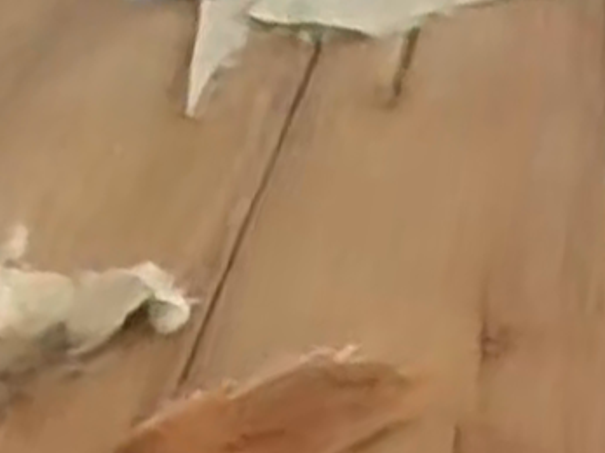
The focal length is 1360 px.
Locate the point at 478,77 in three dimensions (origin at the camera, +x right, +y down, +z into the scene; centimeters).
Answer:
(11.1, -9.4, 86.2)

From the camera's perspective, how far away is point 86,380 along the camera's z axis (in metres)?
0.652

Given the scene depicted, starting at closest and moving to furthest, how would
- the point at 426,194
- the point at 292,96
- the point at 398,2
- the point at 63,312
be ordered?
the point at 63,312
the point at 426,194
the point at 292,96
the point at 398,2

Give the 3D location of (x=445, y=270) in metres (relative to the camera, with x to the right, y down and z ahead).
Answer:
(0.074, 0.023, 0.706)

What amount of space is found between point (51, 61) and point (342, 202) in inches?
10.85

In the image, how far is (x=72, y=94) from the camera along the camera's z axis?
35.12 inches

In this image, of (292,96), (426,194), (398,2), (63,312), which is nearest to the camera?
(63,312)

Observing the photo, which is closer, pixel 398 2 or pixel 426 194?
pixel 426 194

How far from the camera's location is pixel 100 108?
2.868 ft

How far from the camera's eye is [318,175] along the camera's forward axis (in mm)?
783

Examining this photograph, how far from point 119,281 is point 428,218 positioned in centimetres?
17.1

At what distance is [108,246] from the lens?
2.641ft

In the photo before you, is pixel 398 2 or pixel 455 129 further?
pixel 398 2

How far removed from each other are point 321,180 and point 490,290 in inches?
5.20

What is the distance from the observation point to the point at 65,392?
0.650m

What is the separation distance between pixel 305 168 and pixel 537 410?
0.231 m

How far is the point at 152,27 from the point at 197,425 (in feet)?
1.398

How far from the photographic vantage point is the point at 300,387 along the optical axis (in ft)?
2.056

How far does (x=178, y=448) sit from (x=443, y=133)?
30.5cm

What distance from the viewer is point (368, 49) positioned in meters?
0.909

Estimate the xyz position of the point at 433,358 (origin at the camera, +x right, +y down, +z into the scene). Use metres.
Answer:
(0.061, 0.062, 0.644)

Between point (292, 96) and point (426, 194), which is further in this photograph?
point (292, 96)

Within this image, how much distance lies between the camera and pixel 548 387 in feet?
2.082
